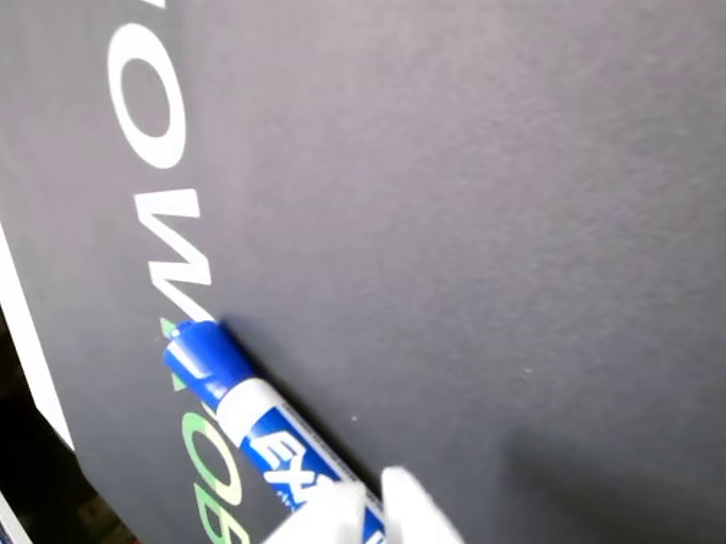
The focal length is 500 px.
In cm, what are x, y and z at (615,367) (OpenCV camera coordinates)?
(3.8, 1.4, 7.6)

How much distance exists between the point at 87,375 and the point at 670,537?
0.891ft

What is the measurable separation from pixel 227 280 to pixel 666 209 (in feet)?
0.356

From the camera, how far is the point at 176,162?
13.6 centimetres

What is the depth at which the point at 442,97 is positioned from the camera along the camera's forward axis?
7.9 cm

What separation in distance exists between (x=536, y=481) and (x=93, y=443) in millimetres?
299

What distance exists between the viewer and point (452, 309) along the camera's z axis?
92 millimetres

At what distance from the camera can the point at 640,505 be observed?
82 mm

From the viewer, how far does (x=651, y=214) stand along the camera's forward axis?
0.216ft

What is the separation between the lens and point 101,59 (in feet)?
0.472

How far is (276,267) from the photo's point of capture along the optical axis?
12.3 centimetres

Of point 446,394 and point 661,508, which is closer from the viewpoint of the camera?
point 661,508

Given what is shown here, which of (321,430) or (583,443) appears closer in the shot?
(583,443)

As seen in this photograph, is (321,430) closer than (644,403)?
No

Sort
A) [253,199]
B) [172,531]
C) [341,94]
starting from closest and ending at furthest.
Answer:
[341,94] → [253,199] → [172,531]

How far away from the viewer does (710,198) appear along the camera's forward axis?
0.061m

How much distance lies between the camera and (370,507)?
12.1 cm

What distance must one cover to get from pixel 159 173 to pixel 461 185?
0.099 m

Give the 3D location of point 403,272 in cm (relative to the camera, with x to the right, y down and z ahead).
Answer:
(0.8, 0.0, 9.7)

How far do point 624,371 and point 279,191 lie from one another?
76 mm

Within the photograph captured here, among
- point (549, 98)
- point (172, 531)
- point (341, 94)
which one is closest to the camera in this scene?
point (549, 98)

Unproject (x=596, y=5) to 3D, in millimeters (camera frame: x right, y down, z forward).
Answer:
(29, -33, 61)

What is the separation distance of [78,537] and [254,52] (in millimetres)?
2081
